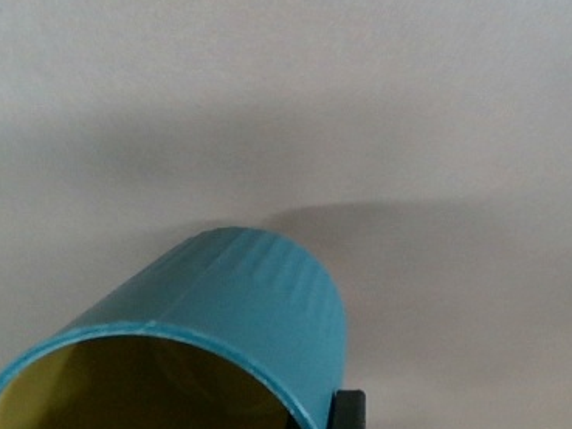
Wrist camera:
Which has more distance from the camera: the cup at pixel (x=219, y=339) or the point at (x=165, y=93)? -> the point at (x=165, y=93)
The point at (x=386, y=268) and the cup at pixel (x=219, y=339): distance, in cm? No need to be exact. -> about 13 centimeters
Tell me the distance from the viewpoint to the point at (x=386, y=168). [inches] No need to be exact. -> about 9 inches
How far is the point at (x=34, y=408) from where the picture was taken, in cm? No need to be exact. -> about 16 centimeters
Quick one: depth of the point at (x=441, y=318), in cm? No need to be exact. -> about 25 centimeters
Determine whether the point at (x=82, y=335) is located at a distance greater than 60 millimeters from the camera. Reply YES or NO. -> YES
